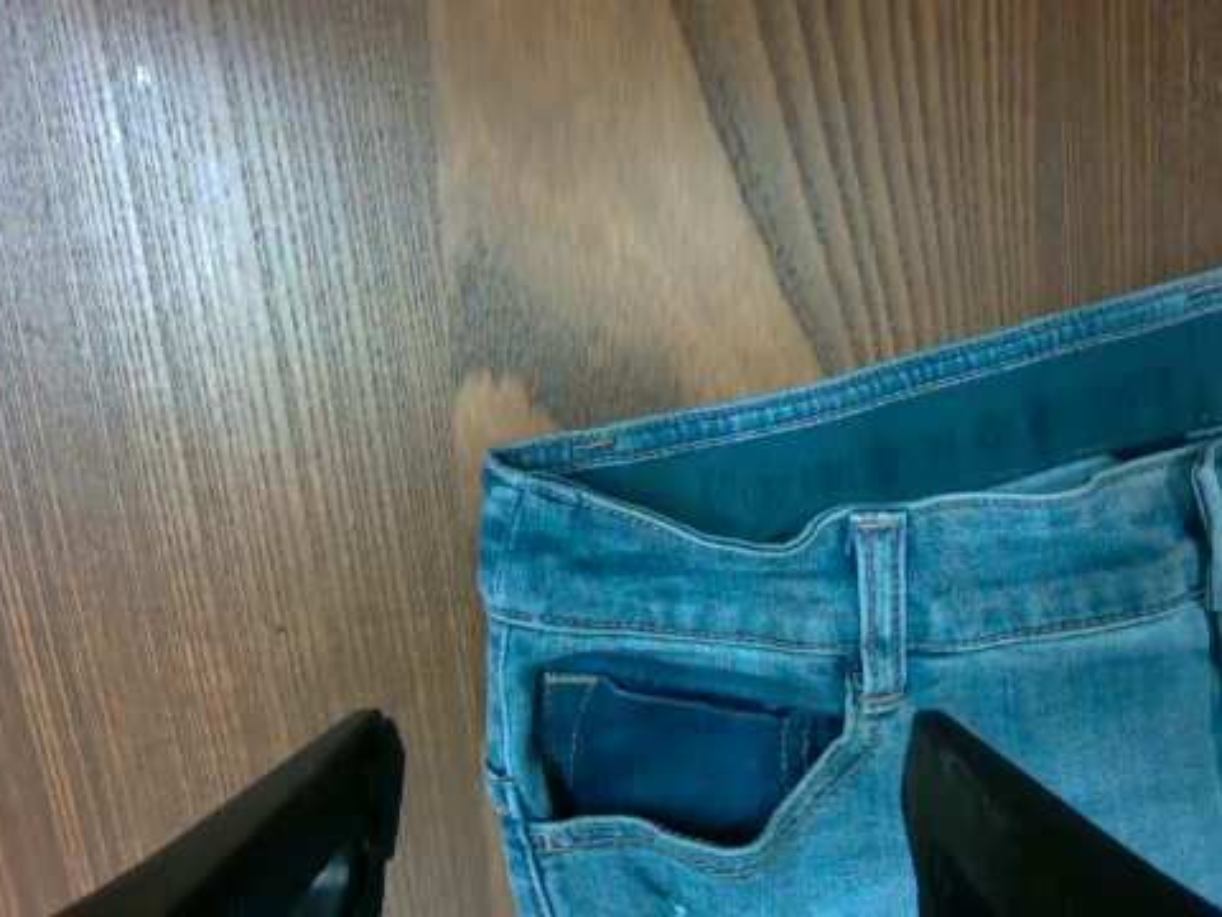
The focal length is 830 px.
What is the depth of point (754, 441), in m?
0.211
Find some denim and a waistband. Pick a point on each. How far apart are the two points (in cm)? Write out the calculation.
Denim: pixel (927, 533), depth ≈ 20.6 cm
Waistband: pixel (668, 520), depth ≈ 20.6 cm
Gap across the image ≈ 6.5 cm
Depth gap = 20.6 − 20.6 = 0.0 cm
Distance = √(gap across the image² + depth gap²) = √(6.5² + 0.0²) = 6.5 cm
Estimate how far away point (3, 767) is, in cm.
22.7
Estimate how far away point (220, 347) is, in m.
0.210
